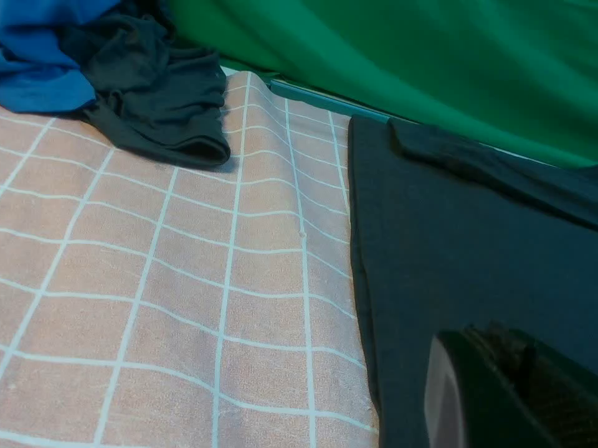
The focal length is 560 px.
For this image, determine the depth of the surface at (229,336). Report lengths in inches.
About 11.6 inches from the camera.
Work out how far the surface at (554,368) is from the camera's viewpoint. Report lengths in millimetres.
Estimated at 102 millimetres.
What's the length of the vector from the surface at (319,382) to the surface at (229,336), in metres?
0.053 metres or so.
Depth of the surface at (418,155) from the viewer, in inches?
22.2 inches or so.
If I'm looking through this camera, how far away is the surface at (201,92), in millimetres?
Around 501 millimetres.
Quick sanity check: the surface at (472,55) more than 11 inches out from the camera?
yes
